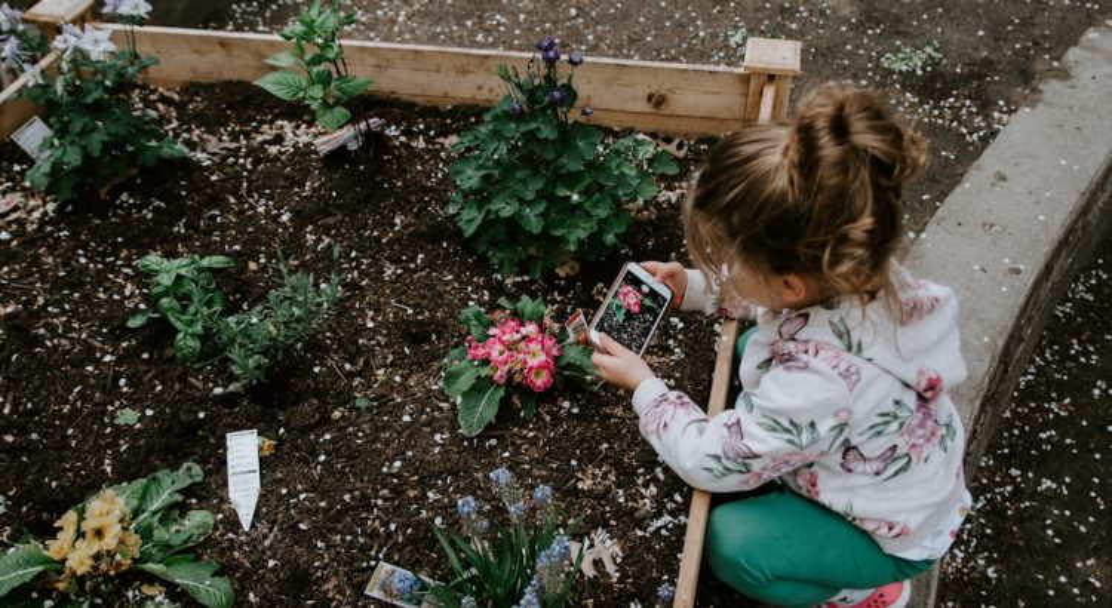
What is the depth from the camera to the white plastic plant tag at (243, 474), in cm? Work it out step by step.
Edge pixels: (244, 430), (244, 531)
Physical span parallel to the image plane ≈ 25.9 cm
Apparent span = 531 - 430 = 101 px
Focal length ≈ 900 px
Distance = focal length * physical span / apparent span = 900 * 25.9 / 101 = 230.8 cm
